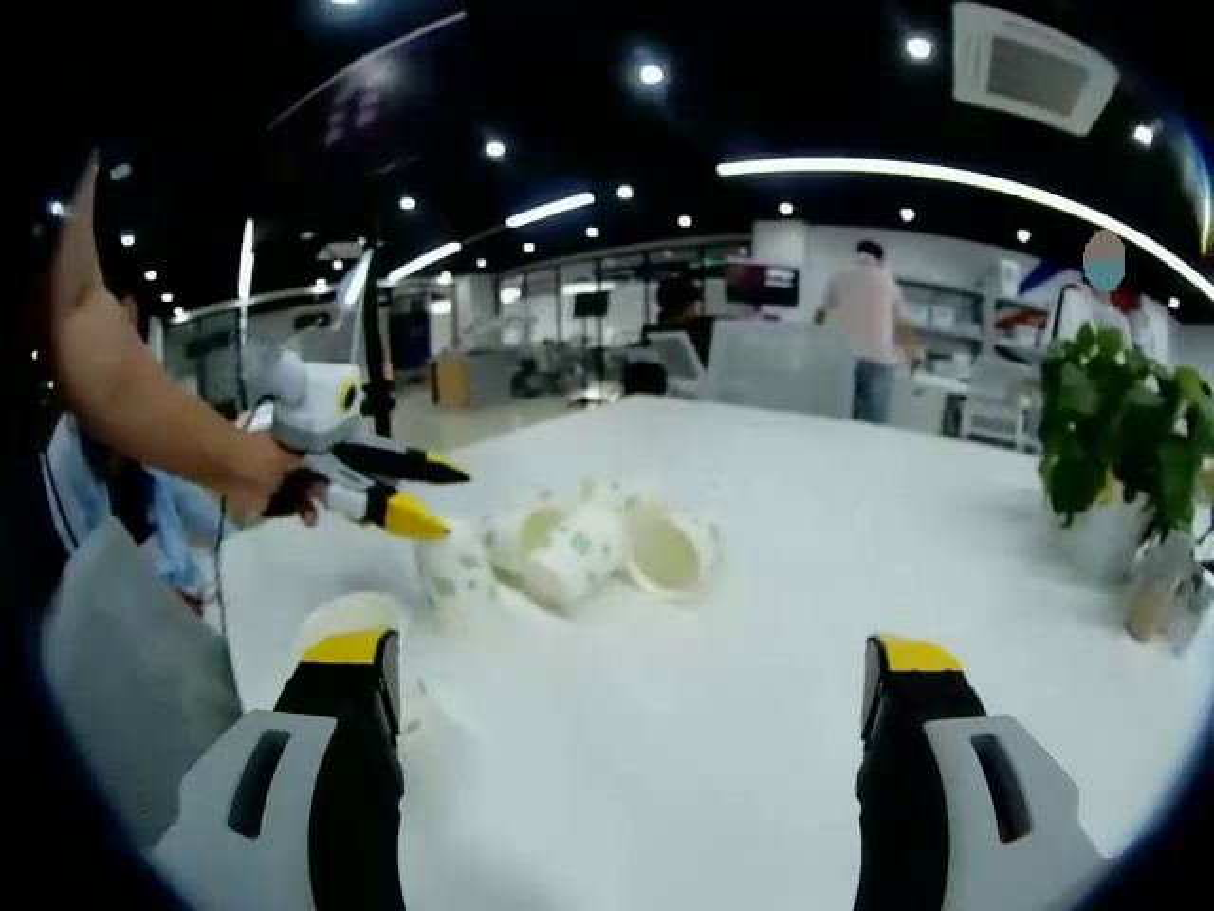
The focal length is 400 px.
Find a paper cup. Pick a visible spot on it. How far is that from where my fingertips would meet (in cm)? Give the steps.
Where the fingertips would meet: pixel (660, 625), depth: about 12.8 cm
Paper cup: pixel (583, 551), depth: about 31.4 cm
Ahead = object depth - fingertip depth = 31.4 - 12.8 = 18.6 cm
Right of the fingertips: about -4.6 cm
Down from the fingertips: about 1.6 cm
Straight-line distance = sqrt(ahead^2 + right^2 + down^2) = sqrt(18.6^2 + (-4.6)^2 + 1.6^2) = 19.2 cm
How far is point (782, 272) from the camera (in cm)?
271.5
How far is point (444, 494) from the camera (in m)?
0.55
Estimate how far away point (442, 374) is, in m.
5.16
